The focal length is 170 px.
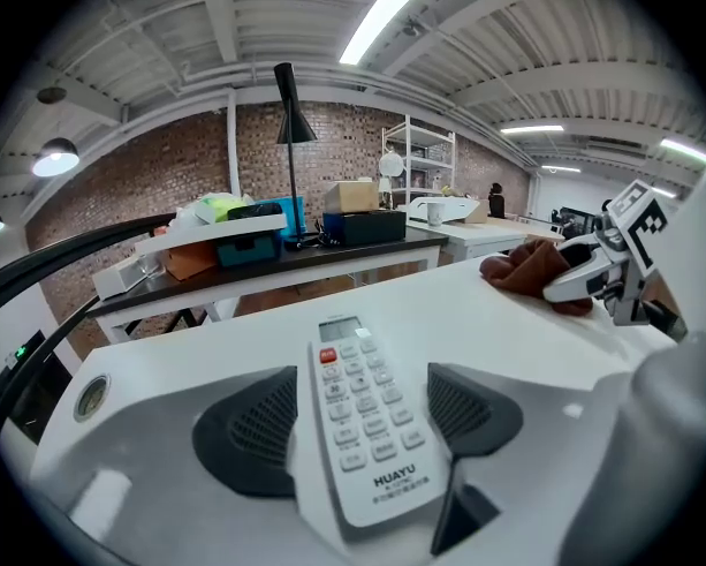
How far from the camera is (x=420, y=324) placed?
16.2cm

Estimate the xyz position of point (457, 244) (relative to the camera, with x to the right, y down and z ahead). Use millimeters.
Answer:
(346, -126, 517)

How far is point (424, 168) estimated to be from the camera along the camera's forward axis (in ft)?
8.244

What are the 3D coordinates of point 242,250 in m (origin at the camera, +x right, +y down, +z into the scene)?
(-0.257, -0.075, 0.365)

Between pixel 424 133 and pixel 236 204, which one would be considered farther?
pixel 424 133

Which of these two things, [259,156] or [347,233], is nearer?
[347,233]

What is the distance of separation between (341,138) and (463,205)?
2259mm

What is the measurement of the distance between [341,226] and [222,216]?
1.000 ft

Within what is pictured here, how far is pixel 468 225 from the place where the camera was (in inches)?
29.73

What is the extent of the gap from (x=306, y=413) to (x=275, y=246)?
0.383m

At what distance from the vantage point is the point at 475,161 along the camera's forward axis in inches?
116.95

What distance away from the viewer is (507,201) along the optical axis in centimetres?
388.2

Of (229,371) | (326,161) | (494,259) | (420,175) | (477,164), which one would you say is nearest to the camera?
(229,371)

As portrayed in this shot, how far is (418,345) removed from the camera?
140 mm

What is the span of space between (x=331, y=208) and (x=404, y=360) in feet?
1.709

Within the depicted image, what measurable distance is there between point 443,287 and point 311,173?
2.548 metres

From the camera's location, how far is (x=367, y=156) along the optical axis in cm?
229.7

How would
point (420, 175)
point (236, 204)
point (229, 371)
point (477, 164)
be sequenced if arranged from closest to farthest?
point (229, 371) → point (236, 204) → point (420, 175) → point (477, 164)

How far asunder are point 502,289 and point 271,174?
2618mm

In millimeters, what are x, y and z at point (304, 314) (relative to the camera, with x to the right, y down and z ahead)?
(-53, 34, 186)

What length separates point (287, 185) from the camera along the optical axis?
2.098 metres

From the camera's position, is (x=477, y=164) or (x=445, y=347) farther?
(x=477, y=164)

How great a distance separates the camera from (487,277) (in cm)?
22.8
